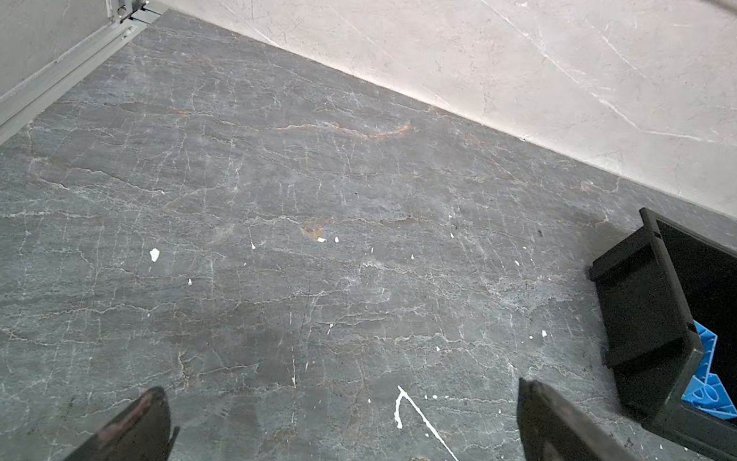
Question: Distance of the surface at (183, 309) from the lens? No need to be exact. Say it as you would aloud.
Answer: twenty-four centimetres

Question: how far away is the surface at (618, 287) from the camera in this shot
No need to be exact. Say it as you would aloud.
Answer: thirty-seven centimetres

Question: Depth check: is the surface at (610, 307) in front of the surface at (671, 23) from the camera's point of view?
Answer: yes

